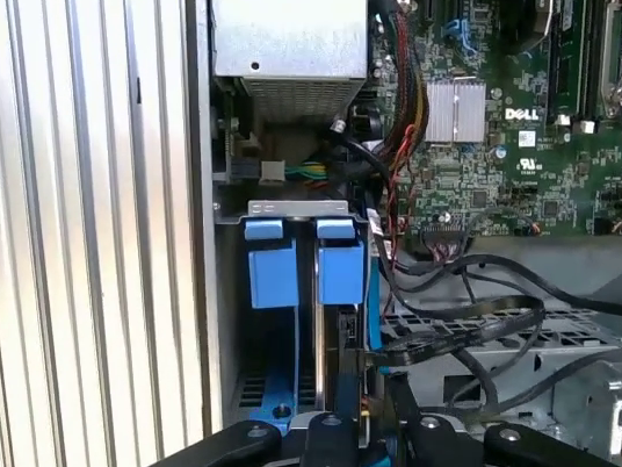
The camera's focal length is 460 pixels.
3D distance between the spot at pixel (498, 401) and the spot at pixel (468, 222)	0.134 m.
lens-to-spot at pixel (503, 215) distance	0.350 m.
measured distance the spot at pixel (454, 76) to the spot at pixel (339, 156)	0.110 m.
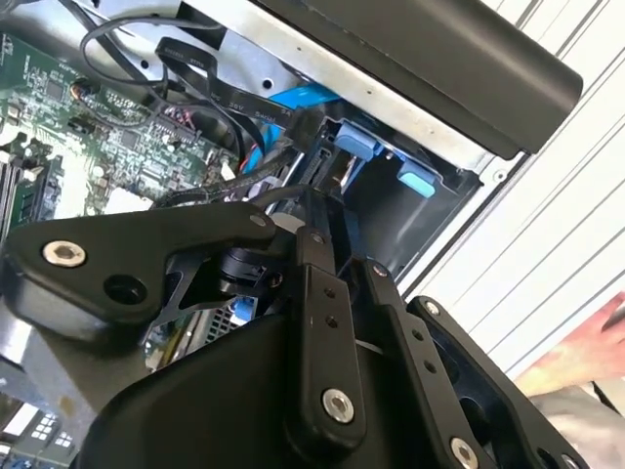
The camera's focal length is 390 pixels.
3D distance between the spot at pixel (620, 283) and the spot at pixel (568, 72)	0.340 m.
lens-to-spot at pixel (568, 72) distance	0.136 m.
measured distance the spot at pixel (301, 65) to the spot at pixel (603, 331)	0.554 m.
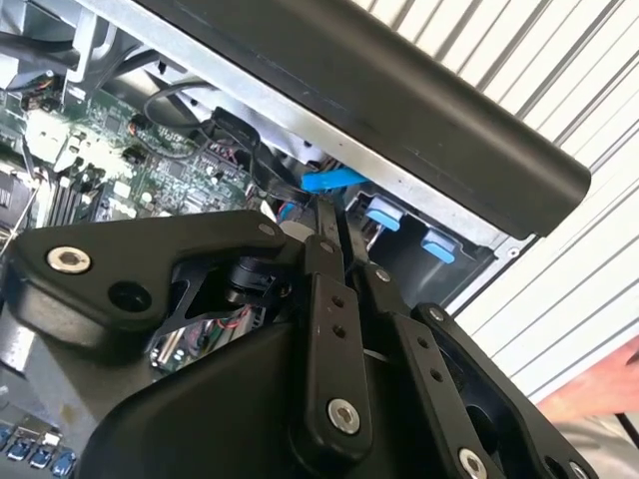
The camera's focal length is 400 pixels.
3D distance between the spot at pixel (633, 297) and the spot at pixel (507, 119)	0.334 m.
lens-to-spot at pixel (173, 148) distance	0.324 m.
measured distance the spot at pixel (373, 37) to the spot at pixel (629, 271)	0.357 m.
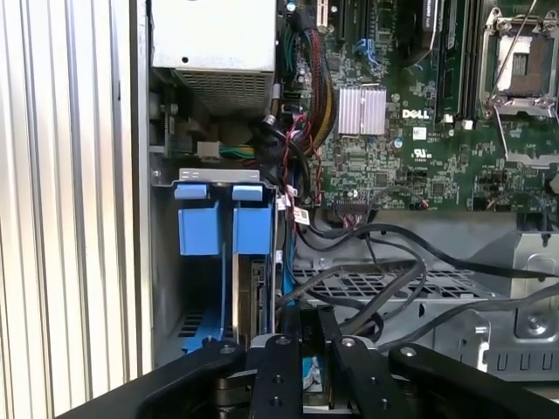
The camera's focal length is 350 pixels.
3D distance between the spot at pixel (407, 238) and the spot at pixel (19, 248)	0.386 m.
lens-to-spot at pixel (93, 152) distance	0.331 m.
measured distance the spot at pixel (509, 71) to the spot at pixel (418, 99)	0.094 m.
